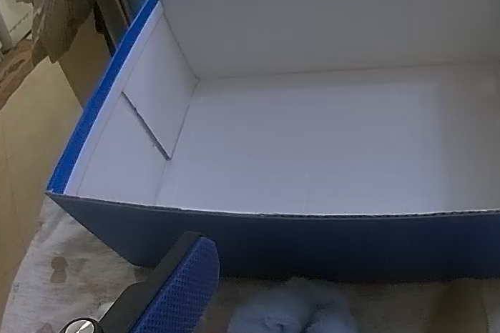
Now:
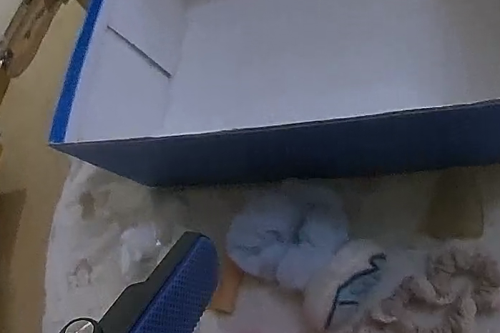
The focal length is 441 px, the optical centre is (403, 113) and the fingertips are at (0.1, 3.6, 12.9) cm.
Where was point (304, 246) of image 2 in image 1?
out of view
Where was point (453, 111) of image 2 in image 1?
[472, 217]
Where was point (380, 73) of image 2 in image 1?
[388, 184]
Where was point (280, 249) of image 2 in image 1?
out of view
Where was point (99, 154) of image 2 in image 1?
[92, 215]
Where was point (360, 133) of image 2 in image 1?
[377, 233]
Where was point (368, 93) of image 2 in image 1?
[379, 196]
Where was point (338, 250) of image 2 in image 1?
out of view
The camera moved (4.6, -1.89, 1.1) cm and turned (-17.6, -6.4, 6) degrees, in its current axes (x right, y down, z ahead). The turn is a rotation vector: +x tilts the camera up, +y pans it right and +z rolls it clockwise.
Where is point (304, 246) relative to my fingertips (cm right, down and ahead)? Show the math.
Match in image 1: out of view, so can't triangulate
Estimated depth ≈ 25.5 cm
Right of the camera ≈ -6.1 cm
Down from the camera ≈ 8.1 cm
From the fingertips = (right, down, depth) − fingertips = (-6.1, 8.1, 25.5) − (0.1, 3.6, 12.9) = (-6.2, 4.5, 12.6) cm
Between the fingers? no
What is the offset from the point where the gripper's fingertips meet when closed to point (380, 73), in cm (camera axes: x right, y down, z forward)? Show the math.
Match in image 1: (388, 184)
Lens distortion: small
Without the rotation = (388, 184) rotated by (17.6, 6.4, -6) degrees = (438, 46)
Shift in x = 438 − 380 = 58 px
Pixels from centre = 438 − 403 = 35 px
Depth = (focal length × move right − pixels from centre × move ahead) / shift = (441 × 4.6 − 35 × 1.1) / 58 = (2028.6 − 38.5) / 58 = 1990.1 / 58 = 34.3 cm
Right of the camera = (x − centre x) × depth / focal length = (380 − 403) × 34.3 / 441 = -1.8 cm
Down from the camera = (y − centre y) × depth / focal length = (73 − 113) × 34.3 / 441 = -3.1 cm
From the fingertips = (right, down, depth) − fingertips = (-1.8, -3.1, 34.3) − (0.1, 3.6, 12.9) = (-1.9, -6.7, 21.4) cm
Between the fingers? no
